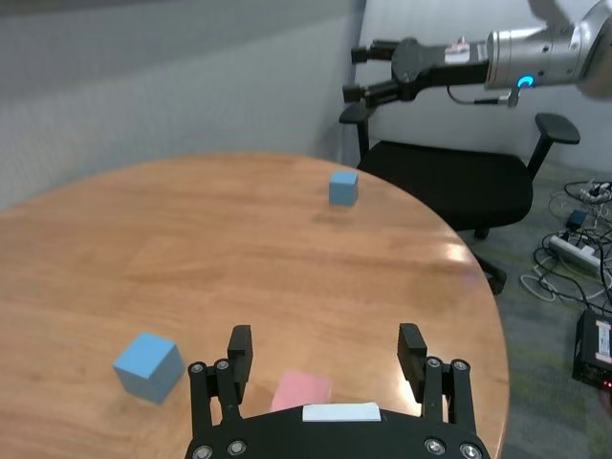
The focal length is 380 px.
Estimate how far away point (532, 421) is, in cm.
97.5
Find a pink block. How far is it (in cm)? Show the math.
Pixel: (298, 389)
Edge pixels: (276, 390), (330, 390)
Apparent size = 330 - 276 = 54 px
Physical size ≈ 3.1 cm
Depth = focal length · physical size / apparent size = 380 · 3.1 / 54 = 21.8 cm
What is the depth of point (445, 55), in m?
0.393
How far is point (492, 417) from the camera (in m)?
0.232
